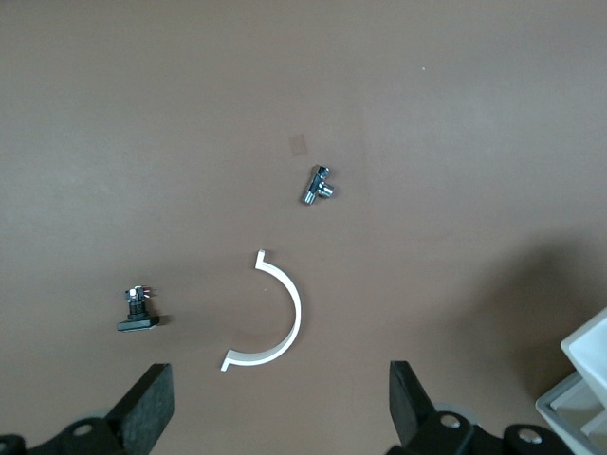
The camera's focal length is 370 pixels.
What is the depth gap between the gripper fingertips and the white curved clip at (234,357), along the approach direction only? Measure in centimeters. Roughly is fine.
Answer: 39 cm along the approach axis.
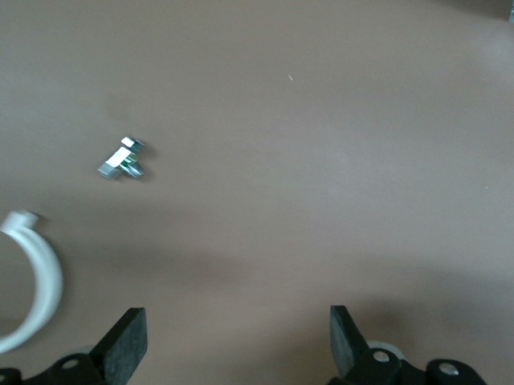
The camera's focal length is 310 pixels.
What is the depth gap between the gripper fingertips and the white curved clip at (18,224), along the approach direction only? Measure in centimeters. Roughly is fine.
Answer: 20 cm along the approach axis.
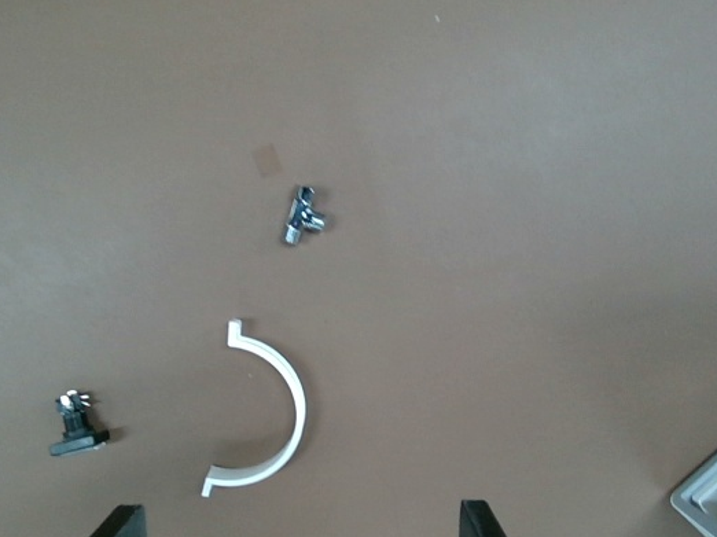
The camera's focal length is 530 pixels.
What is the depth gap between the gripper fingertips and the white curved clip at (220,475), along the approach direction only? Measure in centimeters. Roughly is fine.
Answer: 40 cm along the approach axis.
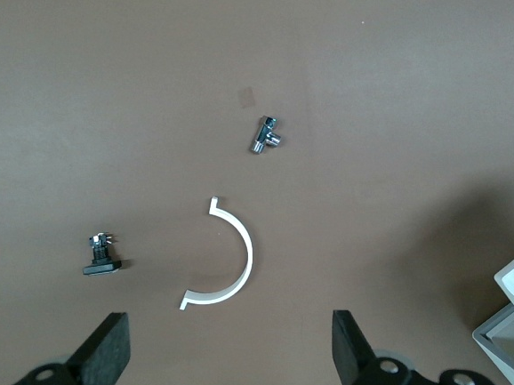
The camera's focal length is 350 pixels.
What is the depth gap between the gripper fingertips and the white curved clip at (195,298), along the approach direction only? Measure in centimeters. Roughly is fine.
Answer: 39 cm along the approach axis.
